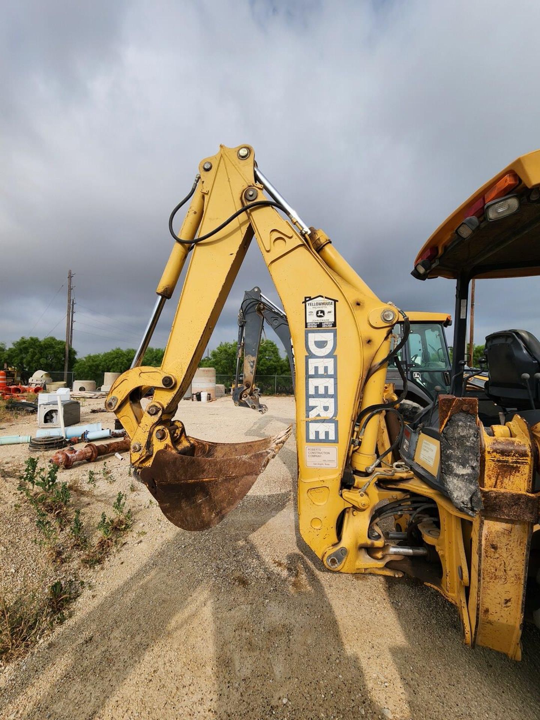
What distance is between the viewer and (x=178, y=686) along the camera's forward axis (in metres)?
1.86

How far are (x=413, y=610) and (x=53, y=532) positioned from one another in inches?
132

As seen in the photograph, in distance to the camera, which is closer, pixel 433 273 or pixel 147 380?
pixel 147 380

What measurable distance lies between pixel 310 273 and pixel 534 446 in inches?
60.1

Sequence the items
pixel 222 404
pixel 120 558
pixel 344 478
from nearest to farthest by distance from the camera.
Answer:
pixel 344 478, pixel 120 558, pixel 222 404

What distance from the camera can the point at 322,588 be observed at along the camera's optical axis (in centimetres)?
265

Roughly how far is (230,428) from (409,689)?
7927 mm

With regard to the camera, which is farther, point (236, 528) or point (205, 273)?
point (236, 528)

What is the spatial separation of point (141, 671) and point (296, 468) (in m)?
3.98

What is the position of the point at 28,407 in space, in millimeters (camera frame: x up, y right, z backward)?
(-1695, -8557, -11953)

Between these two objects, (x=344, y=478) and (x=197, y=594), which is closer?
(x=344, y=478)

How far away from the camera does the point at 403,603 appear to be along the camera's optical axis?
2.51 meters

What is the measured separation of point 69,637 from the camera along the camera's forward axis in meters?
2.19

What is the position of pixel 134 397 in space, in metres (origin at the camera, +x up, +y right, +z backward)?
(-0.28, -1.01, -2.51)

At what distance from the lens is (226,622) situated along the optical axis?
232 centimetres

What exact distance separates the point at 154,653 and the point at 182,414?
1071 centimetres

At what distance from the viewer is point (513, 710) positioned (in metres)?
1.73

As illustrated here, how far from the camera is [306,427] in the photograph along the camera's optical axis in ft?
7.12

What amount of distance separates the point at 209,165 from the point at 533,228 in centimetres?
230

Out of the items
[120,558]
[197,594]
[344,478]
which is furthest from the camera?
[120,558]

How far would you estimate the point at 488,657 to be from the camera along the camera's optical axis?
204cm

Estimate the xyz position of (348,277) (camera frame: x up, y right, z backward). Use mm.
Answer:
(576, 545, -2350)

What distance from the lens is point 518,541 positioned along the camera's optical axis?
1517mm
